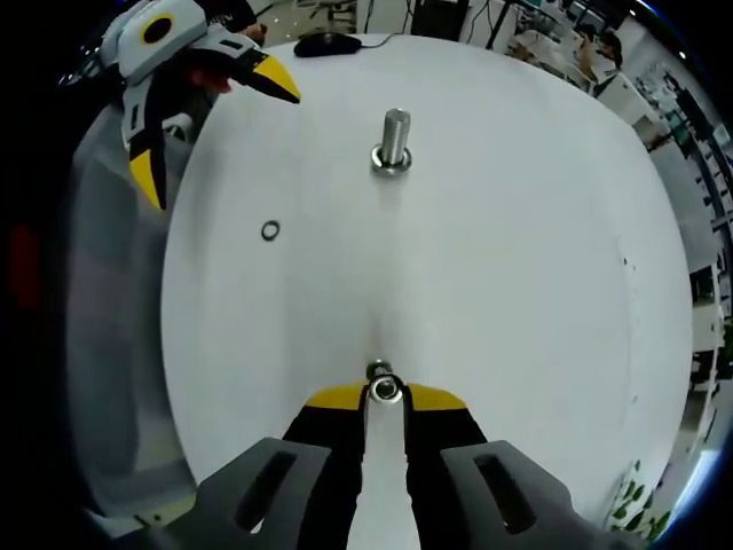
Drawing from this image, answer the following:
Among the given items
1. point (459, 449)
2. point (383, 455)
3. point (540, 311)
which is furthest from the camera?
point (540, 311)

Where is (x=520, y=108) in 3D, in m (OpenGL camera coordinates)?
(0.221, 0.262, -0.252)

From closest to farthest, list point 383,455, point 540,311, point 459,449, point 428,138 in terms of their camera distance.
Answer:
1. point 459,449
2. point 383,455
3. point 540,311
4. point 428,138

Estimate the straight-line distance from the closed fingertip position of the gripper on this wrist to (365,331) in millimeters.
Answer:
62

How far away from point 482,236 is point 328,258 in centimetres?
13.7

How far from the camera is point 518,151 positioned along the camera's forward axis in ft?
0.751

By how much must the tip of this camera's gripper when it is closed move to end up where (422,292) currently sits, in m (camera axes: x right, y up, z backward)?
(0.032, 0.051, -0.065)

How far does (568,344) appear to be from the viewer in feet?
0.610

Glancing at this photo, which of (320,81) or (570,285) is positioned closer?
(570,285)

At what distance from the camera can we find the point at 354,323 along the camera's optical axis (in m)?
0.183

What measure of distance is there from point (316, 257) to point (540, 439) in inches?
11.20

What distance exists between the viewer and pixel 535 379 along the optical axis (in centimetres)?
17.9

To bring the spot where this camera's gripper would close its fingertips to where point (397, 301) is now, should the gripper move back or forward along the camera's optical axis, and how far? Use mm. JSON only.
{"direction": "forward", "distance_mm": 63}

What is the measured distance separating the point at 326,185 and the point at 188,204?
16.2 cm

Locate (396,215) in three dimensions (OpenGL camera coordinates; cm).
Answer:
(1.8, 5.5, -20.2)

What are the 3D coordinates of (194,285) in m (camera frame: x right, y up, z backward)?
(-0.172, -0.006, -0.183)

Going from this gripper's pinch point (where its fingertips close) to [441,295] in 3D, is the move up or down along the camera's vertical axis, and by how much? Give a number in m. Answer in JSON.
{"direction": "up", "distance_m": 0.049}

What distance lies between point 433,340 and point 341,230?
0.116 meters

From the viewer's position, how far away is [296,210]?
7.88 inches

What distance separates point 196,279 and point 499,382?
292 millimetres

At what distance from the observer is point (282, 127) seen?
0.724ft

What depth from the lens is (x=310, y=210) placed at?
0.201 m

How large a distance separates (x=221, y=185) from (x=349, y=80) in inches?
8.36

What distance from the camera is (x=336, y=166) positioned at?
0.211 metres

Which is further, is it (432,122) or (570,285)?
(432,122)

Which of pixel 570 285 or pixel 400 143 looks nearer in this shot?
pixel 400 143

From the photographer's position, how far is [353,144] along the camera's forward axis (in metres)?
0.217
